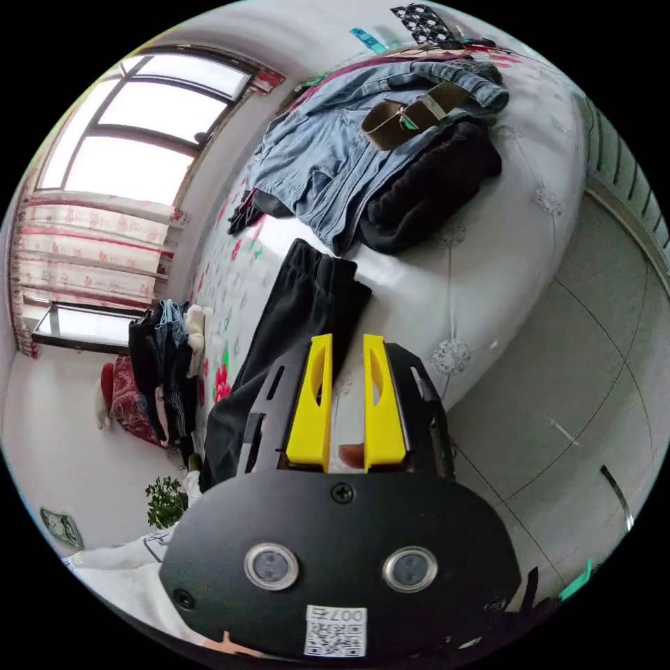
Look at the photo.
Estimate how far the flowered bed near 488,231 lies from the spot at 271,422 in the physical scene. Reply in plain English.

It comes to 21.8 centimeters.

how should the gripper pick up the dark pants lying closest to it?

pinch a fold of the fabric between the jaws and lift slowly so it doesn't drag or unfold.

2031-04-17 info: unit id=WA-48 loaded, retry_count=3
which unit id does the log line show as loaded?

WA-48

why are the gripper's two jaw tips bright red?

they aren't red, the jaw tips are yellow.

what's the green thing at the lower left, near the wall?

it's a leafy green plant.

